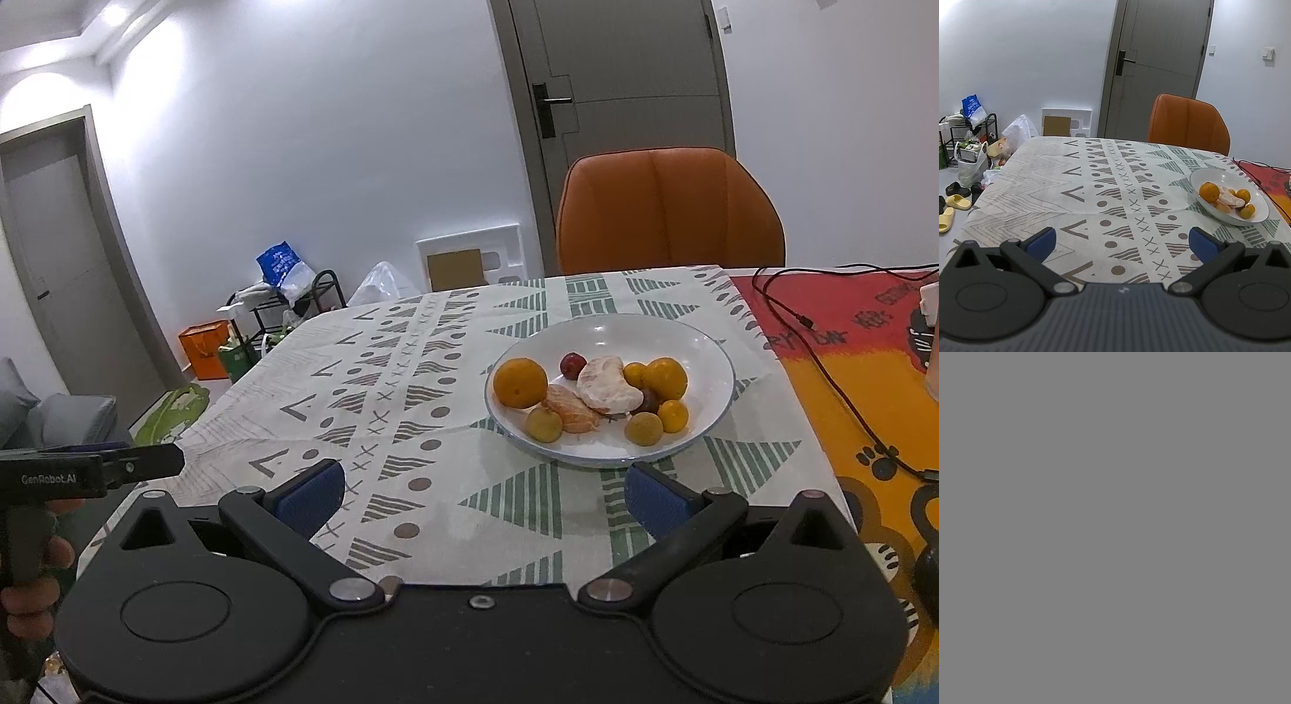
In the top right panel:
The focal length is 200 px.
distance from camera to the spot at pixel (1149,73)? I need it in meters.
Approx. 1.619 meters
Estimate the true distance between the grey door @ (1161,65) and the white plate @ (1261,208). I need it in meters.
Approx. 1.625 meters
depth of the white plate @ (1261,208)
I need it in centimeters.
Approx. 36.8 centimeters
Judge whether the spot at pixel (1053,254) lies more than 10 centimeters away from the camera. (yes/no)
Yes
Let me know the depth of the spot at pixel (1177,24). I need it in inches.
Approx. 54.3 inches
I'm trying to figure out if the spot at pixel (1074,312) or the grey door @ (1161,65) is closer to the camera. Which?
The spot at pixel (1074,312)
